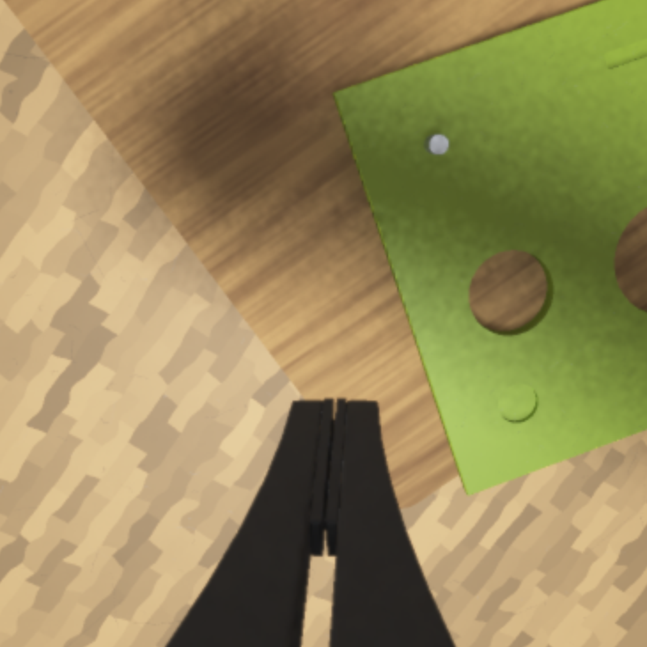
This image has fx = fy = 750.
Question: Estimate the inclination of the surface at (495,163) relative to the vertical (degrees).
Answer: 90

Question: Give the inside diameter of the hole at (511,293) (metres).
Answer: 0.038

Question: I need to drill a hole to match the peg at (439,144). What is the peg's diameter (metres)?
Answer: 0.008

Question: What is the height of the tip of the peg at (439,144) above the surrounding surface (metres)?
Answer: 0.011

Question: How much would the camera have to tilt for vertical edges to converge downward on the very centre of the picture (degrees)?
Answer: 15

